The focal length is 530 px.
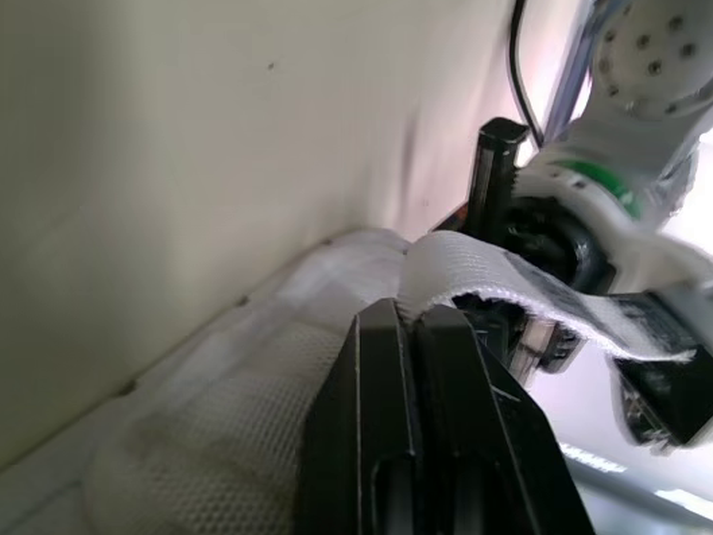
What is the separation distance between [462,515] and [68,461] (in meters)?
0.068

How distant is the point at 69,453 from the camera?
89 mm

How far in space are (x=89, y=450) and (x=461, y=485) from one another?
2.59 inches

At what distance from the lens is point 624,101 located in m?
0.203

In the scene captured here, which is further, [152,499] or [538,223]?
[538,223]

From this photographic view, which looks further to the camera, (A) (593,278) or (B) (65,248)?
(A) (593,278)

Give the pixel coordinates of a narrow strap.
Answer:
(539, 293)

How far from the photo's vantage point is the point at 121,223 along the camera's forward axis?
0.095 meters

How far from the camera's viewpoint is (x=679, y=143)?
19.9 cm

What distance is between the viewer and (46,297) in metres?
0.087

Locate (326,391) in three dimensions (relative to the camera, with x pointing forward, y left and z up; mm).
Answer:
(76, 4, -18)

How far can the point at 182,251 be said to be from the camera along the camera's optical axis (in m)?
0.113

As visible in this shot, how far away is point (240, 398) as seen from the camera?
96 millimetres

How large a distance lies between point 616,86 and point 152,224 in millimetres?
182

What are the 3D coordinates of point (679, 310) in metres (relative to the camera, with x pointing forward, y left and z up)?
(0.154, -0.094, -0.013)

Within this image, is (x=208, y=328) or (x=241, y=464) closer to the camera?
(x=241, y=464)

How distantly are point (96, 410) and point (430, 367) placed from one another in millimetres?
64

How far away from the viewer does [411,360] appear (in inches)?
3.03
